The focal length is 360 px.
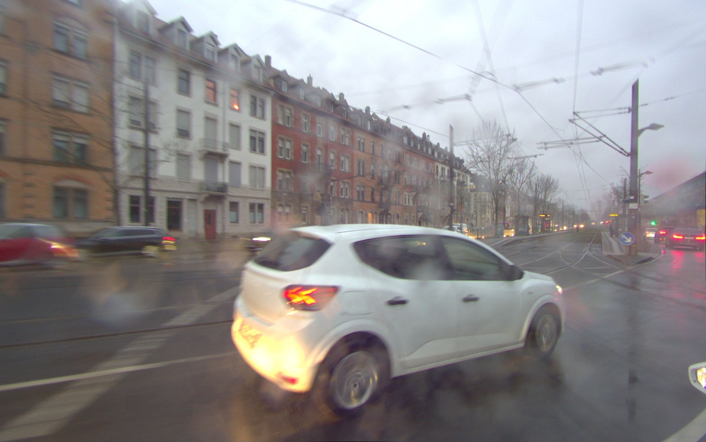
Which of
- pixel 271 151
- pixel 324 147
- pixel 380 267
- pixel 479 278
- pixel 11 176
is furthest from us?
pixel 324 147

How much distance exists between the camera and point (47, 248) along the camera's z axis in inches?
481

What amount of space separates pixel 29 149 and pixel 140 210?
7405mm

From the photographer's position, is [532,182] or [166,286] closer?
[166,286]

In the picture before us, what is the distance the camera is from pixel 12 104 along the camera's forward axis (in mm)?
21626

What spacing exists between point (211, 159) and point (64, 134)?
1088 centimetres

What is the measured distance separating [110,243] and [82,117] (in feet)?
45.1

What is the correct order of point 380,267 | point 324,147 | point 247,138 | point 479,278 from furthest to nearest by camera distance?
point 324,147 → point 247,138 → point 479,278 → point 380,267

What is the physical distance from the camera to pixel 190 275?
33.1 ft

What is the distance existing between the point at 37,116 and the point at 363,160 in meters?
37.9

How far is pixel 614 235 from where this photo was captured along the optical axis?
17559 mm

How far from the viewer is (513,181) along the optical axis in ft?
148

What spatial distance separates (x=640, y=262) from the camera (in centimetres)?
1699

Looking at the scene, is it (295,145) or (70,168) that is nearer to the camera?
(70,168)

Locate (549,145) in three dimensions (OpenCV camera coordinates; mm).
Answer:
(10877, -4232, 20343)

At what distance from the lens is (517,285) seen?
3925 millimetres

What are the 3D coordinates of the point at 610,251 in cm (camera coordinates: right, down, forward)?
(1244, 127, 1764)

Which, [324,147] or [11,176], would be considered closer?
[11,176]

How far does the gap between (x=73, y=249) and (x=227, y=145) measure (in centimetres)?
2301

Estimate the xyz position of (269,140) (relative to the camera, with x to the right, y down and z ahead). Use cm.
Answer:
(-919, -844, 3846)

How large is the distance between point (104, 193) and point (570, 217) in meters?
29.6

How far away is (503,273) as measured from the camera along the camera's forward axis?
393cm

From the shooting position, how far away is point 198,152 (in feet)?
103
